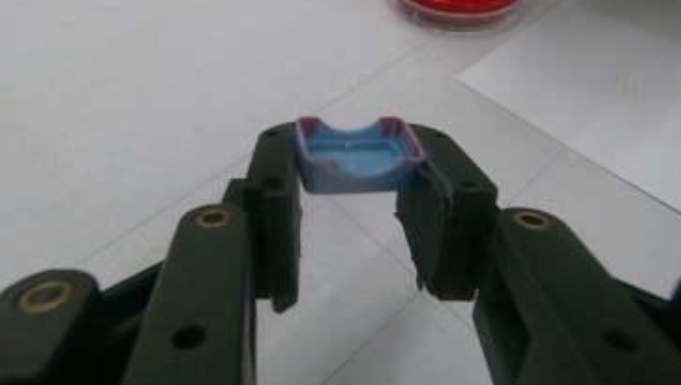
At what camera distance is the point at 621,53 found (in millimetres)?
221

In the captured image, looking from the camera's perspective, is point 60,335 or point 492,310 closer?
point 60,335

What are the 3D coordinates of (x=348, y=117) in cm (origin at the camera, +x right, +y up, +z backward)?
(0.3, 3.5, -19.4)

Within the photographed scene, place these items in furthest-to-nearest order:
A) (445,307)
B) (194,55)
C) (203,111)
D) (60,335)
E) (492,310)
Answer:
(194,55) > (203,111) > (445,307) > (492,310) > (60,335)

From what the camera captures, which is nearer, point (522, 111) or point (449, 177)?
point (449, 177)

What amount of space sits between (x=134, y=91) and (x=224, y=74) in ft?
0.152

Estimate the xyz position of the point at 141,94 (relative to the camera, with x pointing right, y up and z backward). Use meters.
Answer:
(-0.101, 0.050, -0.202)

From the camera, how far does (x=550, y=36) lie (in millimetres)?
229

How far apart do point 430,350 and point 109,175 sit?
14.8 centimetres

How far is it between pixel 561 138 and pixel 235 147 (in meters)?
0.147

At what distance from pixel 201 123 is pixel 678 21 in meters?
0.267

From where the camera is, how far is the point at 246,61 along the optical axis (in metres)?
0.218

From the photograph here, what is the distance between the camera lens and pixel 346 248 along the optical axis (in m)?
0.154

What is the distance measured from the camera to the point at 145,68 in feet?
0.702

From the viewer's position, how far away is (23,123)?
0.624 ft

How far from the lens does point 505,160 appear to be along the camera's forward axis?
179 millimetres

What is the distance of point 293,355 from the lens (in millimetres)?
131

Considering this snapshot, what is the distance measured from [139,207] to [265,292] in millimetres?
105

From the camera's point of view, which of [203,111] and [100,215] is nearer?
[100,215]

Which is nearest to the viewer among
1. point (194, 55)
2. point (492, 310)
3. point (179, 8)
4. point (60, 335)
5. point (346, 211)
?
point (60, 335)

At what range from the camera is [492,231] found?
8.0 cm

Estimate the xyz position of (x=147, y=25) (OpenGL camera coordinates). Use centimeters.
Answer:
(-11.5, 9.9, -23.7)

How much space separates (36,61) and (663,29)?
0.347 m
